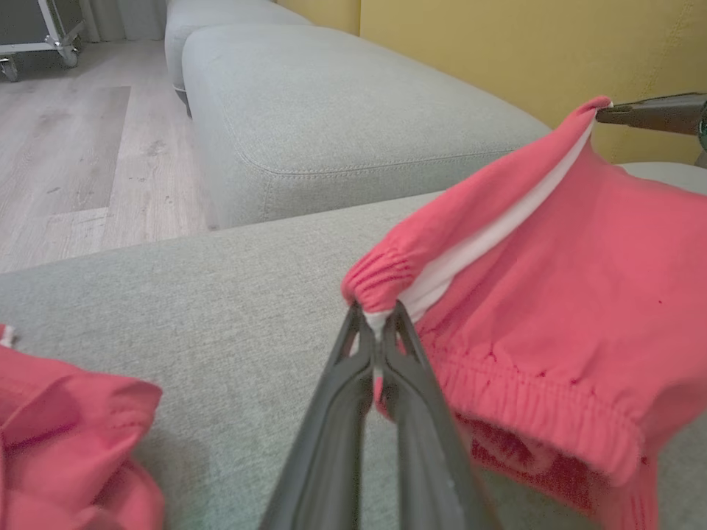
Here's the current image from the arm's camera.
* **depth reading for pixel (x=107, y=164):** 44.7 in
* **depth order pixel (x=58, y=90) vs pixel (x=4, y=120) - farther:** Pixel (x=58, y=90)
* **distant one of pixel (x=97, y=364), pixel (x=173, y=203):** Pixel (x=173, y=203)
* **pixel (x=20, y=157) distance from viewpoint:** 45.2 in
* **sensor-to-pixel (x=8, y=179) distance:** 41.0 in
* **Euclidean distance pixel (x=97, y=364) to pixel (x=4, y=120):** 70.6 in
